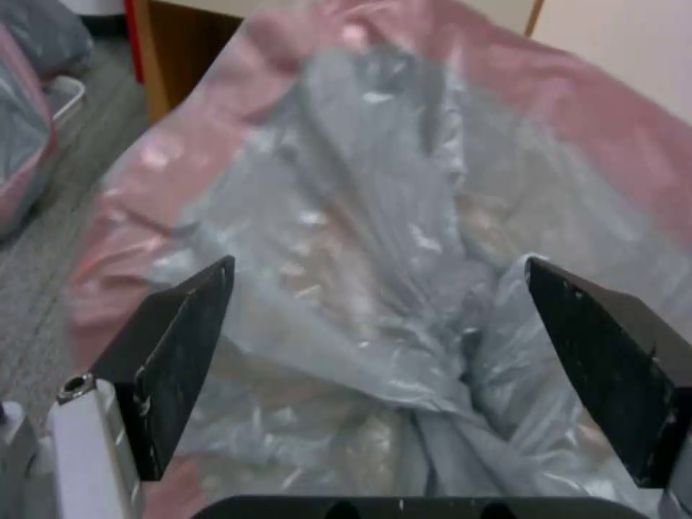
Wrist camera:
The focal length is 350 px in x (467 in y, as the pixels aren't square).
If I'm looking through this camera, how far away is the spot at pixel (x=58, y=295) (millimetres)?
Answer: 437 mm
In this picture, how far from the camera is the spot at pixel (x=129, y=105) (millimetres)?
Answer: 726 mm
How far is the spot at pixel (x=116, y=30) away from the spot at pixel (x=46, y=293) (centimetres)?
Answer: 68.0 cm
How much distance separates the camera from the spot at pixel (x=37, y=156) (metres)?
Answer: 0.465 m
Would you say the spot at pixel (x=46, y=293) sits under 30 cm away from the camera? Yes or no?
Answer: no
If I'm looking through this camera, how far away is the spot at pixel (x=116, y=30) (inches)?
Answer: 34.8 in
